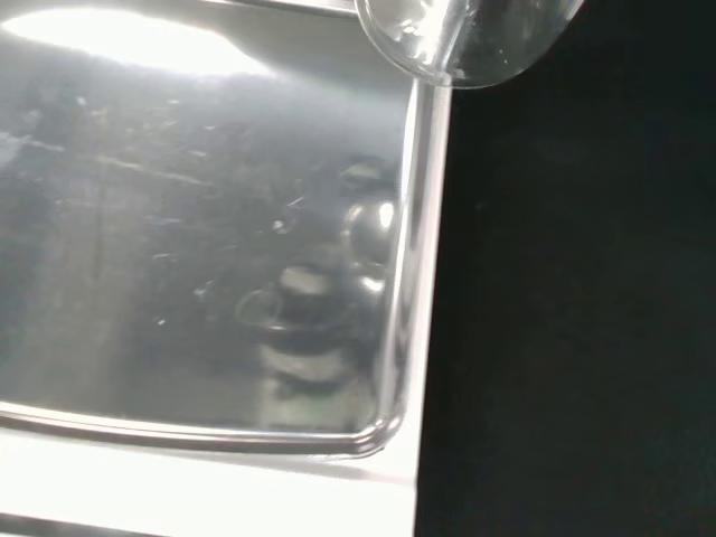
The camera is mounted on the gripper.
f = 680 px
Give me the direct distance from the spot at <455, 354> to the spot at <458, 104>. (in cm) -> ~11.7 centimeters
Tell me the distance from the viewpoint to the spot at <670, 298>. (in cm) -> ~28.5 centimeters
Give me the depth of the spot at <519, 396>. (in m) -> ~0.266 meters
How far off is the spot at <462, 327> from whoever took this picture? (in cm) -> ~27.4 centimeters
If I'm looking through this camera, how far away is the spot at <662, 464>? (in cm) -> ~26.0 centimeters
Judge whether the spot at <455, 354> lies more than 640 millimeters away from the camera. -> No
